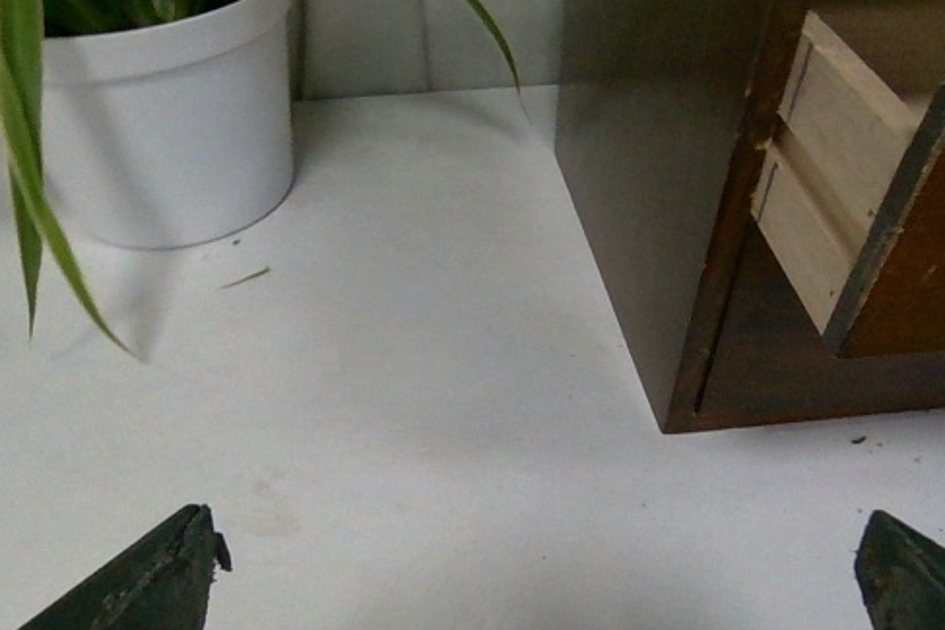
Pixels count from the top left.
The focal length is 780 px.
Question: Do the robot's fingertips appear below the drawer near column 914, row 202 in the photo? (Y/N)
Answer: Y.

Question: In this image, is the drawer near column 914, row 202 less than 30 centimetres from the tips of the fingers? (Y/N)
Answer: Y.

